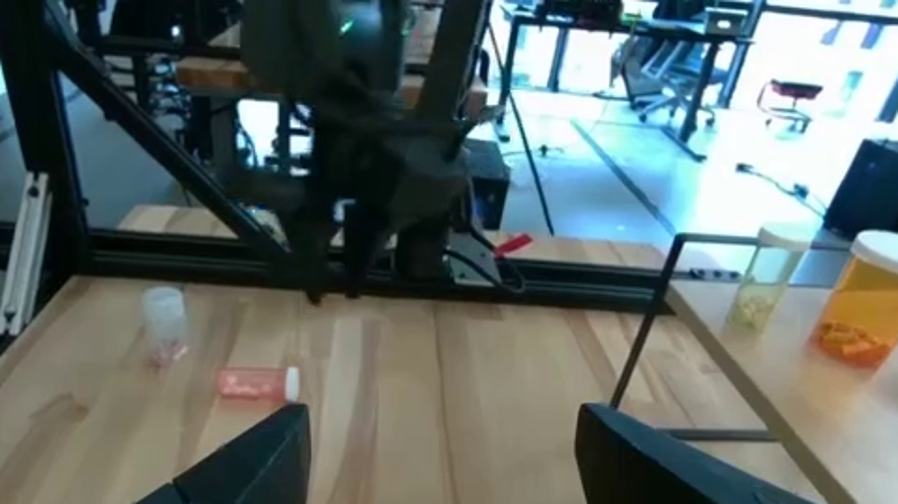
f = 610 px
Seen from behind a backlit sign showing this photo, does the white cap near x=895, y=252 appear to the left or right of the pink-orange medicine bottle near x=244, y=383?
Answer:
Left
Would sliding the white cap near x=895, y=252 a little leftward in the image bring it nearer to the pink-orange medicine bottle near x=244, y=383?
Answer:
Yes
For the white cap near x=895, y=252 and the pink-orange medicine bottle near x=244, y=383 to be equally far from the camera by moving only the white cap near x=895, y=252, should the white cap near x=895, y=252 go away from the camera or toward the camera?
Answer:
Away from the camera
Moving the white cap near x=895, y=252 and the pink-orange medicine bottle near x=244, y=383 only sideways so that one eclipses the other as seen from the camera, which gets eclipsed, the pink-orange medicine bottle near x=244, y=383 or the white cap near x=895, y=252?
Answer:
The pink-orange medicine bottle
